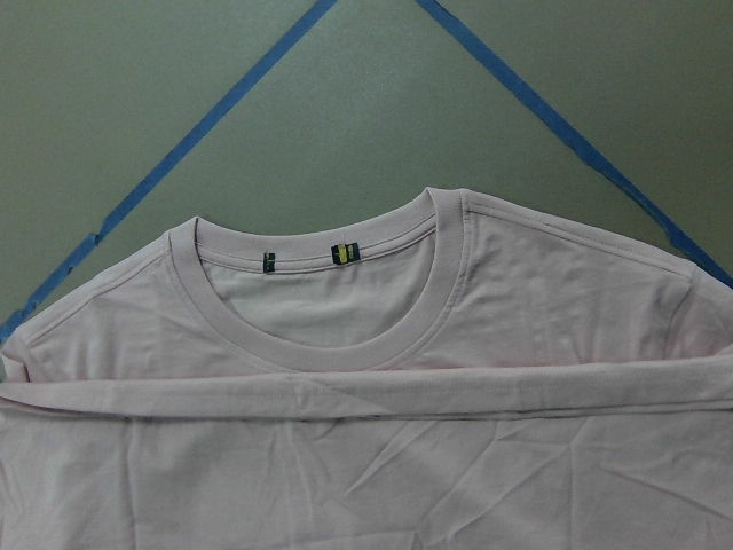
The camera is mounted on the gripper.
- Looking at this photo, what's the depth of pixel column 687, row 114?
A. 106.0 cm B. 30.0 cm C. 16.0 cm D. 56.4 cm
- B
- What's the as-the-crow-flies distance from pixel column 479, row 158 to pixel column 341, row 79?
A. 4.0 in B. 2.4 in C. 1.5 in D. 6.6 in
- A
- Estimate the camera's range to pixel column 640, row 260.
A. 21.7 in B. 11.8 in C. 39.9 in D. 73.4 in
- B
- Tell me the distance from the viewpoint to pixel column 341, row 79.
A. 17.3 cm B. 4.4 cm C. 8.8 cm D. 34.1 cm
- D
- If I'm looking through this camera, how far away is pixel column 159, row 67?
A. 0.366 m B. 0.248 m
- A
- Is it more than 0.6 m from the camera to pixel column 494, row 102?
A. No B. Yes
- A
